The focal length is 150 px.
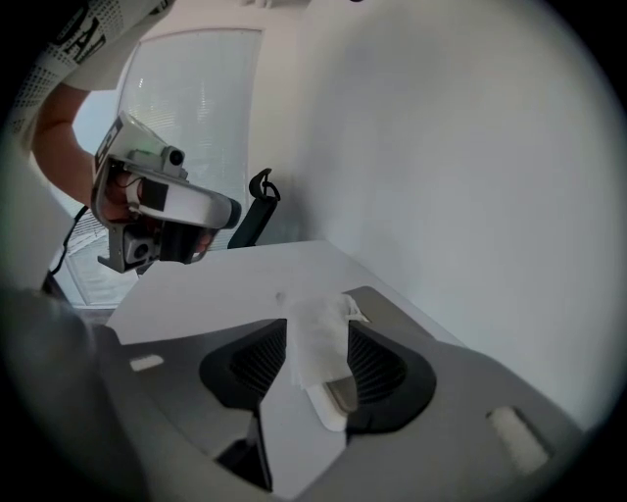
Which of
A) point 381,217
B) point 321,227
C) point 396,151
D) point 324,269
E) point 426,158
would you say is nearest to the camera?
point 426,158

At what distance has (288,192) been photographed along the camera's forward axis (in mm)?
940

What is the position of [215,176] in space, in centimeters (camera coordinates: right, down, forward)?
(-71.9, -51.1, 88.6)

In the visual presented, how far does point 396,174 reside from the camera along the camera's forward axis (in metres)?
0.294

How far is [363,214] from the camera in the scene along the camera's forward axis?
0.417 m

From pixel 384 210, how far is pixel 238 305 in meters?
0.412

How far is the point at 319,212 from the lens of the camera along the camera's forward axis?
64.0 cm

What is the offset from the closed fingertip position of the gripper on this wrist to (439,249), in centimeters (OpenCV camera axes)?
(24.6, -5.0, 12.8)

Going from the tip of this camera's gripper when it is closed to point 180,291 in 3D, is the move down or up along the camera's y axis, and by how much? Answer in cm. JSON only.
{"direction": "down", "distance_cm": 5.7}

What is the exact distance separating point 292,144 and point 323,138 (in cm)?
36.8

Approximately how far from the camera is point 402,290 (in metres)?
0.331

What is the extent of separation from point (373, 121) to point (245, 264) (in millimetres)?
543

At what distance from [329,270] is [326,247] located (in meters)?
0.140

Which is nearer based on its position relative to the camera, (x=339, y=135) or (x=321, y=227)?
(x=339, y=135)

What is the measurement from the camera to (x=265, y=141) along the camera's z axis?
0.932m

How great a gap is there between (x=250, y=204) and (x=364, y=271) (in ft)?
3.290

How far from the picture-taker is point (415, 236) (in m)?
0.282

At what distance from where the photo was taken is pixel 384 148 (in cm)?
30.3

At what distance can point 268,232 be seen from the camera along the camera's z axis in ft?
3.756

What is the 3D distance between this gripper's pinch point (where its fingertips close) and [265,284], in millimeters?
276

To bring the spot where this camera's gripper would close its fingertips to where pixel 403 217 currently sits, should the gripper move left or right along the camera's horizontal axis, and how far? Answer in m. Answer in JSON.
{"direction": "right", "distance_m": 0.207}

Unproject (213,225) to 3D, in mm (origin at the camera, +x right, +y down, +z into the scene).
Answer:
(-75, -17, 96)

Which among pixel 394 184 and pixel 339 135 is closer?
pixel 394 184

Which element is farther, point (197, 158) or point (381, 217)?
point (197, 158)

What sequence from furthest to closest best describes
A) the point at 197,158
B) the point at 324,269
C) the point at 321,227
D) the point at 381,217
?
the point at 197,158 > the point at 321,227 > the point at 324,269 > the point at 381,217

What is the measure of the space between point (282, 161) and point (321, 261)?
34.70 inches

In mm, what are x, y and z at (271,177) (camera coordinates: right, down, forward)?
(-336, -545, 1066)
